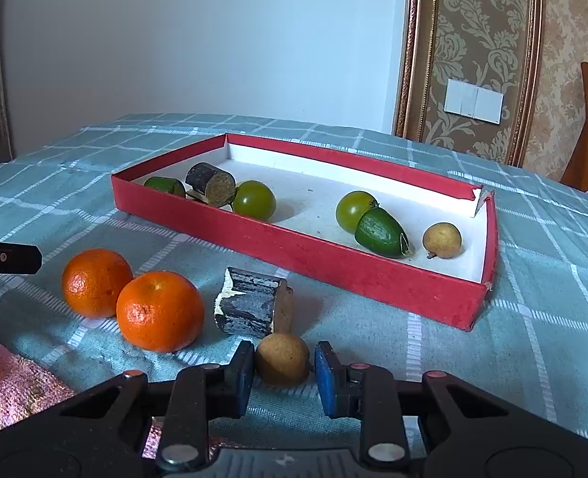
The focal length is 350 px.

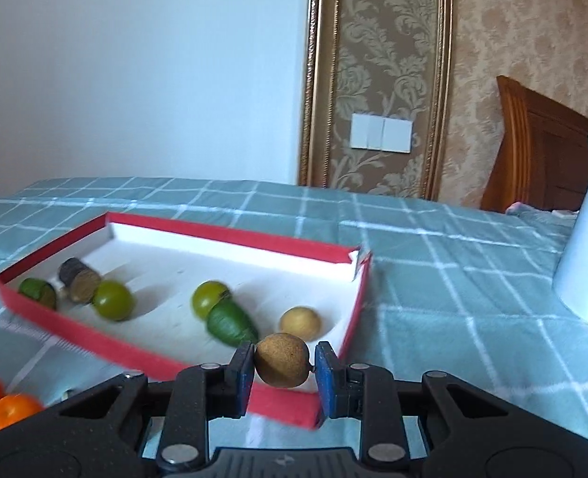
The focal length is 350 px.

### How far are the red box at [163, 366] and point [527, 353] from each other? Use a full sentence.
Between the red box at [163, 366] and point [527, 353], the distance is 29.5 cm.

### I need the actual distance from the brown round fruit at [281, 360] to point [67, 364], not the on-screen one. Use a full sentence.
From the brown round fruit at [281, 360] to point [67, 364] it is 18.6 cm.

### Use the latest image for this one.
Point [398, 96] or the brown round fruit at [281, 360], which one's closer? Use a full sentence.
Between point [398, 96] and the brown round fruit at [281, 360], the nearer to the camera turns out to be the brown round fruit at [281, 360].

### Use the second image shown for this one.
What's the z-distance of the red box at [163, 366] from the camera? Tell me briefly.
The depth of the red box at [163, 366] is 18.9 cm.

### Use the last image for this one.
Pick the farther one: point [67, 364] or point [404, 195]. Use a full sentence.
Between point [404, 195] and point [67, 364], the one that lies farther from the camera is point [404, 195].

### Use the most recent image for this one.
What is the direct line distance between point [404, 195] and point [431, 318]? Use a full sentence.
Taking depth into account, point [404, 195] and point [431, 318] are 69.6 cm apart.

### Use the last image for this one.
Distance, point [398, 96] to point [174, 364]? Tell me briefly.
From point [398, 96] to point [174, 364] it is 84.8 cm.

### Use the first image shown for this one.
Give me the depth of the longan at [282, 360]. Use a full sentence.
The estimated depth of the longan at [282, 360] from the camera is 12.5 cm.

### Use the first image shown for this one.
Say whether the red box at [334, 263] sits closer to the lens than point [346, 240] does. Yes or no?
Yes.

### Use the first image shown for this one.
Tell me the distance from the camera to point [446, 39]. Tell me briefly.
The camera sees point [446, 39] at a depth of 70.4 cm.

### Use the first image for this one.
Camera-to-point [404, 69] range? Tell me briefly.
Looking through the camera, point [404, 69] is about 74.1 cm away.

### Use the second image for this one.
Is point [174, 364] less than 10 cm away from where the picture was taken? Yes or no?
No.

